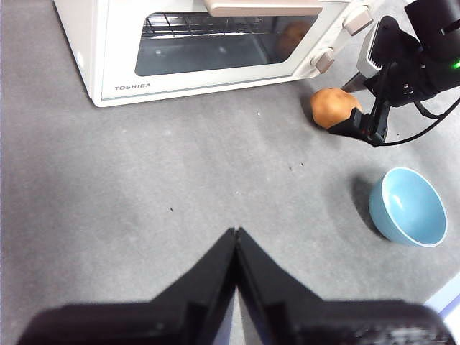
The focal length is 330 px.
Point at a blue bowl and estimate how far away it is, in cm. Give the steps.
Pixel: (407, 207)
Opposite edges: (369, 207), (443, 207)
Size in the image = 443 - 369 = 74 px
Actual size: about 11.6 cm
Depth = focal length * actual size / size in the image = 330 * 11.6 / 74 = 51.7 cm
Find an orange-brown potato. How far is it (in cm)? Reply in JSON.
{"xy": [332, 107], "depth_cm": 50.1}
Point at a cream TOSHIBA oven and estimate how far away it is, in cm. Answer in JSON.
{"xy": [202, 50], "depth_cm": 46.8}
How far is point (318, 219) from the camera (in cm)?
46.2
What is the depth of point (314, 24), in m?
0.421
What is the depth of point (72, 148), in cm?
36.9
